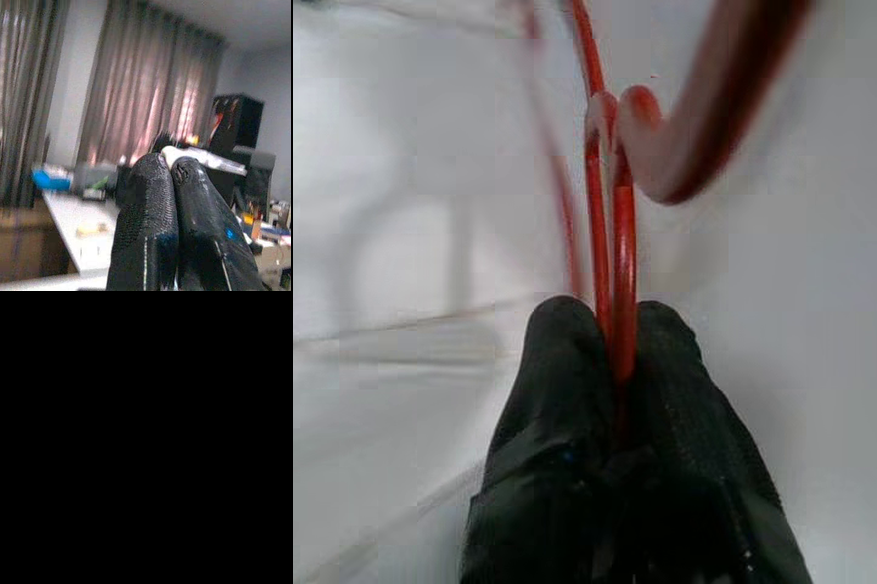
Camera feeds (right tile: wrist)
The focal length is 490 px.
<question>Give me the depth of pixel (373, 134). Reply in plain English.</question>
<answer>Somewhere near 17.5 cm.</answer>
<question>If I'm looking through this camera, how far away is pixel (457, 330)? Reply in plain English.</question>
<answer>About 15.2 cm.</answer>
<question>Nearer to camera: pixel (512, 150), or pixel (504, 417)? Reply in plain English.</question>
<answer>Pixel (504, 417) is nearer.</answer>
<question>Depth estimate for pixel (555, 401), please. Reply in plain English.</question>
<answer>I'd estimate 6.6 cm.</answer>
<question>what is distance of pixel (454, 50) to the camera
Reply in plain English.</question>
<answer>20.1 cm or so.</answer>
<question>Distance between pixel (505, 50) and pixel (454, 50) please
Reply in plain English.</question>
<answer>About 2.1 cm apart.</answer>
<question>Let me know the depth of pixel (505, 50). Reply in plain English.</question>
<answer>20.7 cm from the camera.</answer>
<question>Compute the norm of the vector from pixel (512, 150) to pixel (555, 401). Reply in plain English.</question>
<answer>Approximately 14.0 cm.</answer>
